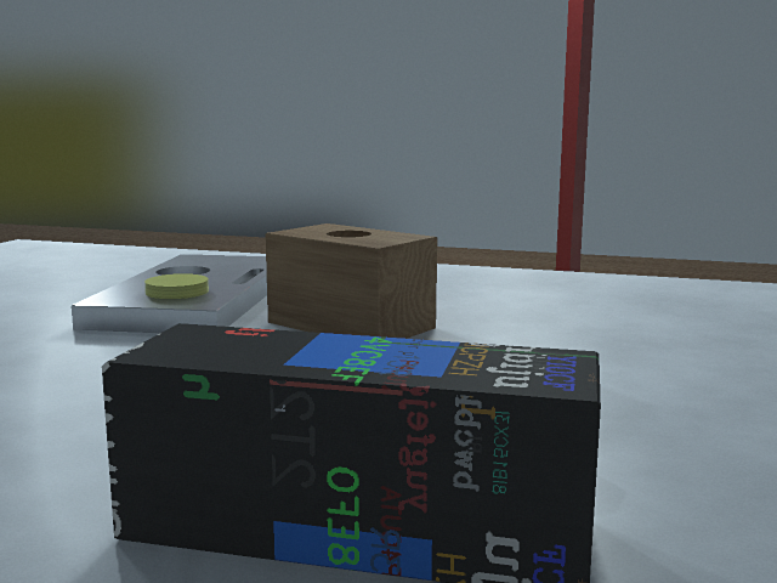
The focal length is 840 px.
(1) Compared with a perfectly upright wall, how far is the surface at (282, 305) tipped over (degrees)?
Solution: 0
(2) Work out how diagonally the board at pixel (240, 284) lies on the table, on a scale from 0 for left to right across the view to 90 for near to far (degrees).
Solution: 82
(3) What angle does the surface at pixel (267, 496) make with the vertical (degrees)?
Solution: 0
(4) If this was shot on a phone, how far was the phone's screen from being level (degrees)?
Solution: 77
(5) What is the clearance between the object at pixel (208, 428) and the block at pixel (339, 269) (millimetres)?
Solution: 147
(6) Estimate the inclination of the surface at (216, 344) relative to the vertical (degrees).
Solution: 90
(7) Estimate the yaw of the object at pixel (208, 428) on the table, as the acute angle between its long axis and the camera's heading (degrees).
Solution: 77
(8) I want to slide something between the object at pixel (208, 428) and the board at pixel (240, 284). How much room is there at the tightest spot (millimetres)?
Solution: 160
